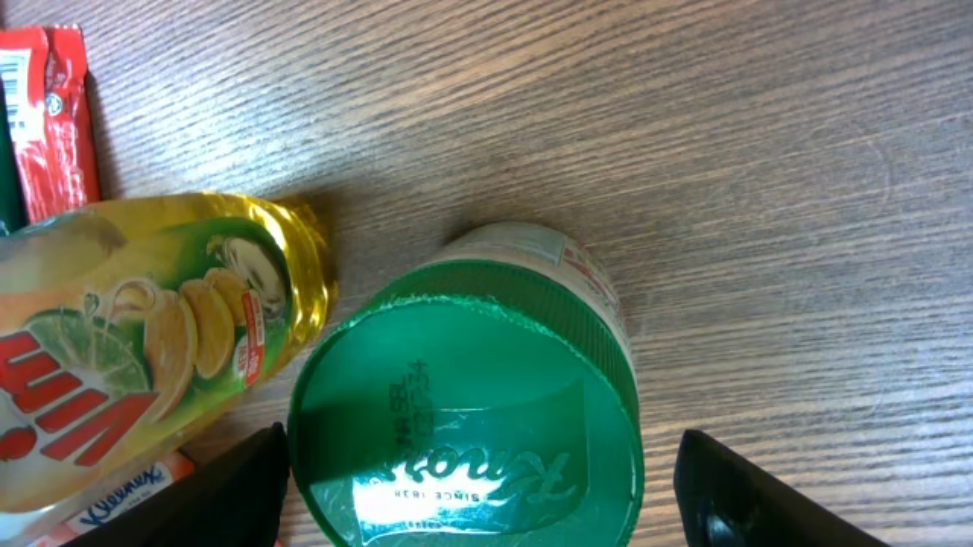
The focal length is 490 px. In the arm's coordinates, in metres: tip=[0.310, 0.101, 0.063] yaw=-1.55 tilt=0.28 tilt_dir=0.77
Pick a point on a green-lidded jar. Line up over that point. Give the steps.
Green-lidded jar: pixel (462, 433)
Going straight down, the gripper lands at: (480, 453)
Gap right in the image ~ -0.002 m
Gap up in the image ~ 0.009 m
Image right, in the arm's axes = (cos(yaw), sin(yaw)) = (cos(-1.55), sin(-1.55)) = (0.021, -1.000)
Image up, in the arm's axes = (-sin(yaw), cos(yaw)) = (1.000, 0.021)
Move = gap right * image right + gap up * image up = -0.002 * (0.021, -1.000) + 0.009 * (1.000, 0.021) = (0.009, 0.002) m
Target = tip + move = (0.310, 0.101) + (0.009, 0.002) = (0.319, 0.103) m
Distance to move = sqrt(0.009**2 + 0.002**2) = 0.009 m
Lined up already (within 0.02 m)? 0.009 < 0.02, so yes
